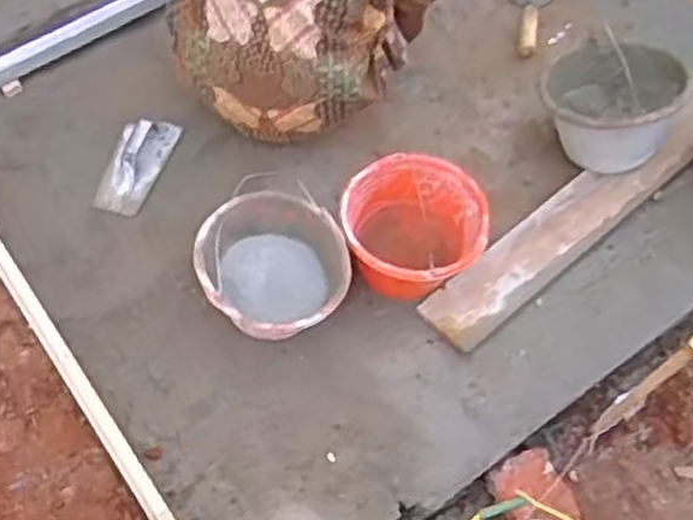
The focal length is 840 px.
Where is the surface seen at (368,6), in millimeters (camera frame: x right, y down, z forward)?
(36, -425, 1415)

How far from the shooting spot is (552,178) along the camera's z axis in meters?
1.654

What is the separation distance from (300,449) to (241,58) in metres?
0.657

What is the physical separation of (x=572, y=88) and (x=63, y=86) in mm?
1035

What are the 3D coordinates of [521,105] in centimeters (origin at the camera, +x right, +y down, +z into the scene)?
(36.0, -31.9, 176.1)

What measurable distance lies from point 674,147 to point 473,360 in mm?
595

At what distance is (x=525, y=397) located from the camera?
56.22 inches

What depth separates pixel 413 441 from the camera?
1.364 meters

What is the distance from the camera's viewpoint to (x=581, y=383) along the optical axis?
1.449m

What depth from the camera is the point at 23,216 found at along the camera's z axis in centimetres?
151.9

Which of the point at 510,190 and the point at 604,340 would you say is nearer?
the point at 604,340

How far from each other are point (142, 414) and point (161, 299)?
205 millimetres

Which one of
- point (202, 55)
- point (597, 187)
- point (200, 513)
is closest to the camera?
point (200, 513)

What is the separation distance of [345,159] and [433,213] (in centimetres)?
24.0

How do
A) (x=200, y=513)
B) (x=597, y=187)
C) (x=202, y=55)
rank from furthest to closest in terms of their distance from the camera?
(x=597, y=187) → (x=202, y=55) → (x=200, y=513)

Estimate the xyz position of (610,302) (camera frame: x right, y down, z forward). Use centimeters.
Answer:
(47.4, 7.7, 154.3)

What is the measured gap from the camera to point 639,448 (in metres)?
1.564

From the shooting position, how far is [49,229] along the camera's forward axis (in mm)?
1510

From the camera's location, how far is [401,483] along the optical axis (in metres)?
1.346

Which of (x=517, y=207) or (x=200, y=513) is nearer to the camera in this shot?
(x=200, y=513)

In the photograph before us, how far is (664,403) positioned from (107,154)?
45.62 inches

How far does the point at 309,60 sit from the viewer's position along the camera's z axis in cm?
138.9

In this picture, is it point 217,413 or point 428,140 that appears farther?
point 428,140
